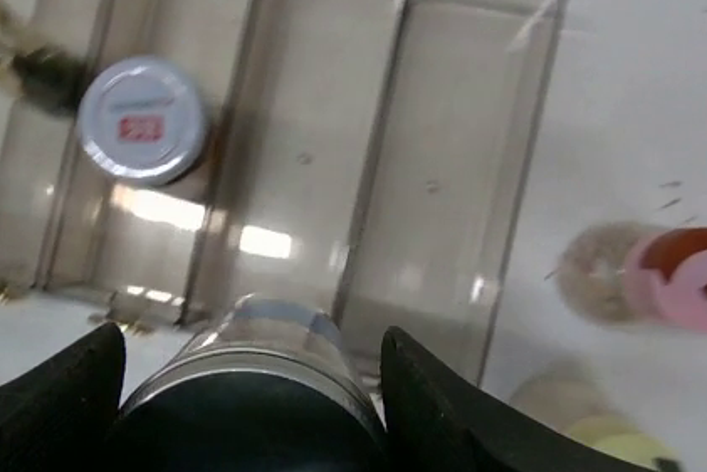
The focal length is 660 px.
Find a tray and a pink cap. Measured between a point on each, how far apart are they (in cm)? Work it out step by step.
Tray: pixel (368, 69), depth ~ 40.5 cm
Pink cap: pixel (696, 279), depth ~ 28.2 cm
Gap across the image ~ 17.6 cm
Depth gap = 40.5 - 28.2 = 12.3 cm
Straight-line distance = sqrt(gap across the image**2 + depth gap**2) = sqrt(17.6**2 + 12.3**2) = 21.5 cm
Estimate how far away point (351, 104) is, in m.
0.405
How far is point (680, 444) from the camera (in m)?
0.381
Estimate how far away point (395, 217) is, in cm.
40.1
